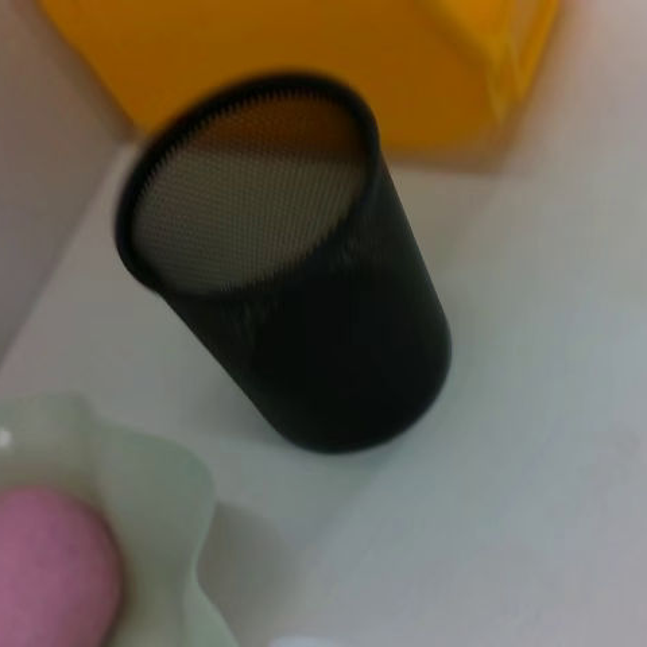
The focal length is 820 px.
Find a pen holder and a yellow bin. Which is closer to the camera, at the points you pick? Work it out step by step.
Pen holder: pixel (291, 298), depth ≈ 21.7 cm
Yellow bin: pixel (320, 54), depth ≈ 31.5 cm
Depths: 21.7 < 31.5
Closer to the camera: pen holder
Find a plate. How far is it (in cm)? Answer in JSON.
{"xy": [144, 473], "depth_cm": 25.8}
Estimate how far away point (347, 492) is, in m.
0.282
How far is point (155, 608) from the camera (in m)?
0.281
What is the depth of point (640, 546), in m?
0.241
